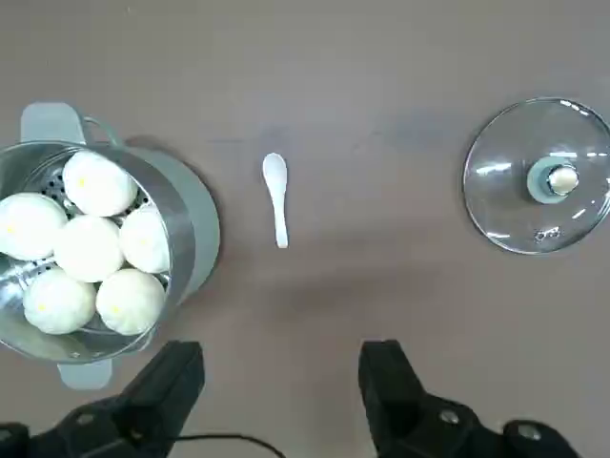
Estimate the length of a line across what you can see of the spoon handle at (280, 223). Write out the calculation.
Real size ≈ 8.4 cm
Edge pixels: (278, 194), (282, 247)
Size in the image = √((282 − 278)² + (247 − 194)²) = 53 px
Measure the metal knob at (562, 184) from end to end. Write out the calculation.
Real size ≈ 4.2 cm
Edge pixels: (562, 165), (562, 196)
Size in the image = 196 − 165 = 31 px
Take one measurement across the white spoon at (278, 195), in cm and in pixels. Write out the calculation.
Real size ≈ 14.6 cm
Edge pixels: (272, 153), (287, 246)
Size in the image = √((287 − 272)² + (246 − 153)²) = 94 px
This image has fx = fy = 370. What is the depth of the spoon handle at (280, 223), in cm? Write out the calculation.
Distance from the camera = focal length × real size / size in the image = 370 × 8.4 / 53 = 58.6 cm
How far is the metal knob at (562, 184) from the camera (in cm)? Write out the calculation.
Distance from the camera = focal length × real size / size in the image = 370 × 4.2 / 31 = 50.1 cm
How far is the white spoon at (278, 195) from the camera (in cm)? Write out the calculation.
Distance from the camera = focal length × real size / size in the image = 370 × 14.6 / 94 = 57.5 cm
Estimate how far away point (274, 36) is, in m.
0.54
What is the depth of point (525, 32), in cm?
53.4
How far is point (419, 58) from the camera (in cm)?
54.1
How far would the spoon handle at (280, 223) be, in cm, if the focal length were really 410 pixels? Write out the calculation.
Distance from the camera = focal length × real size / size in the image = 410 × 8.4 / 53 = 65.0 cm
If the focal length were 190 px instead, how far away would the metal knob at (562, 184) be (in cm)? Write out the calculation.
Distance from the camera = focal length × real size / size in the image = 190 × 4.2 / 31 = 25.7 cm
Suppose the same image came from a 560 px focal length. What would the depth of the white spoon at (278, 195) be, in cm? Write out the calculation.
Distance from the camera = focal length × real size / size in the image = 560 × 14.6 / 94 = 87.0 cm
